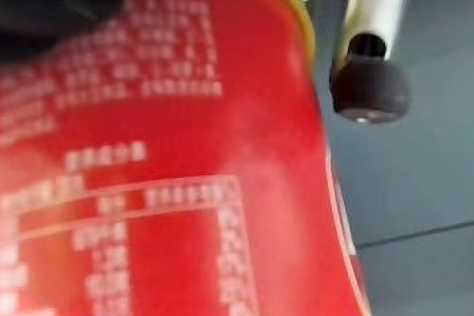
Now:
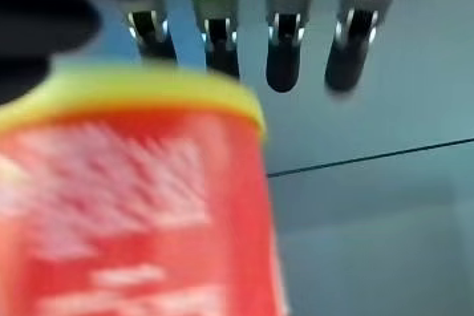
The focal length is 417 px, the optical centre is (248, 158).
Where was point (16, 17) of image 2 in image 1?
on the gripper
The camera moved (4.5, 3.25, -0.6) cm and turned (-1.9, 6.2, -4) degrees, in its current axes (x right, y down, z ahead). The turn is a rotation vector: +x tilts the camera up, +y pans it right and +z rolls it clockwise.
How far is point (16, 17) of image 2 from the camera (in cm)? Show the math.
Same point in image 1: it moves with the camera, so can't triangulate
Estimated depth: about 5.6 cm
